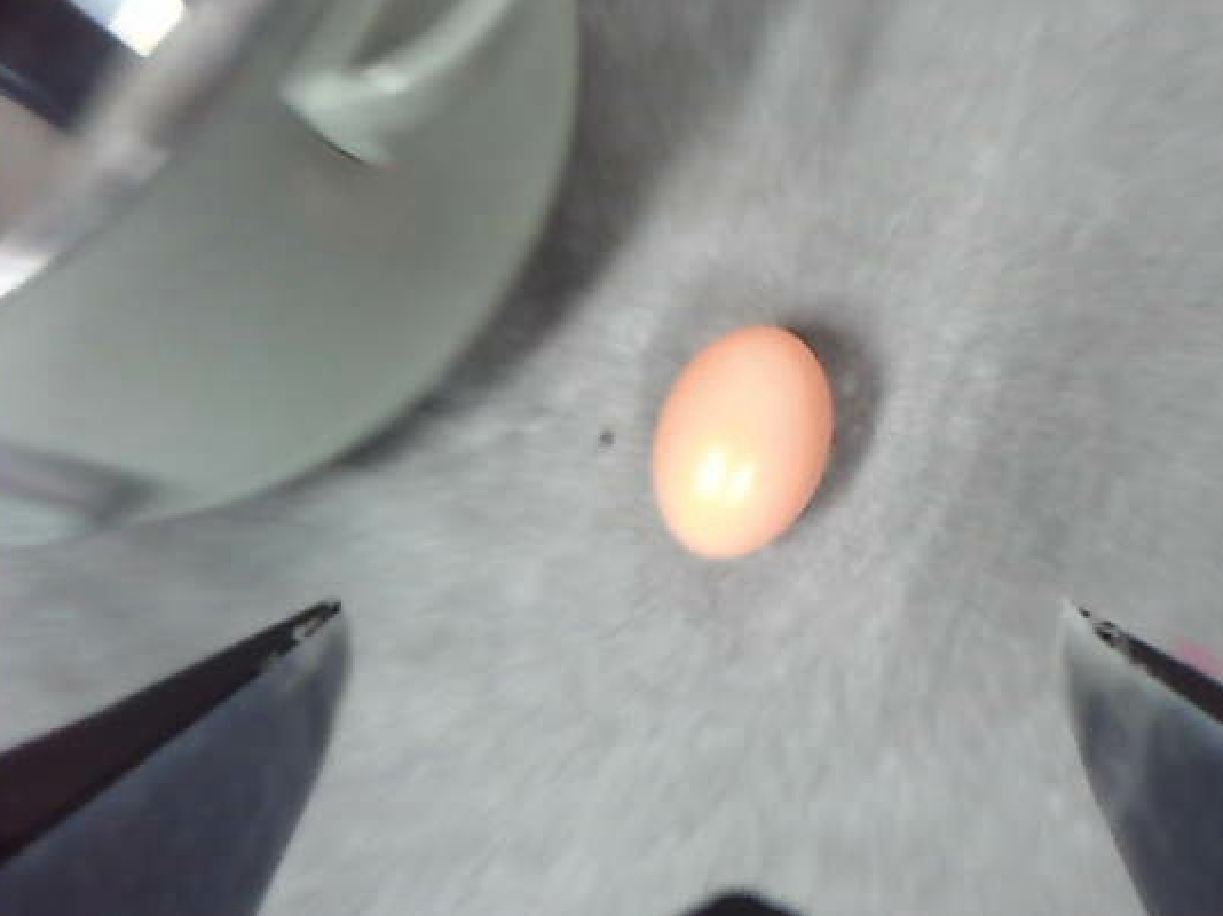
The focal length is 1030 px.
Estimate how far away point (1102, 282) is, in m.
0.27
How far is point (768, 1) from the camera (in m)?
0.31
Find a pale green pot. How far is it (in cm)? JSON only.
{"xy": [275, 275], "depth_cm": 21.2}
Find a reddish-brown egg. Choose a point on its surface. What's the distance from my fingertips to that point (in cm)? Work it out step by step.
Where the fingertips would meet: at (734, 679), depth ≈ 12.3 cm
Reddish-brown egg: at (743, 443), depth ≈ 24.2 cm
Forward = object depth - fingertip depth = 24.2 - 12.3 = 11.9 cm
Right of the fingertips ≈ 0.3 cm
Down from the fingertips ≈ -2.7 cm
Total distance = sqrt(forward^2 + right^2 + down^2) = sqrt(11.9^2 + 0.3^2 + (-2.7)^2) = 12.2 cm
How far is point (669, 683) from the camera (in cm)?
26.7
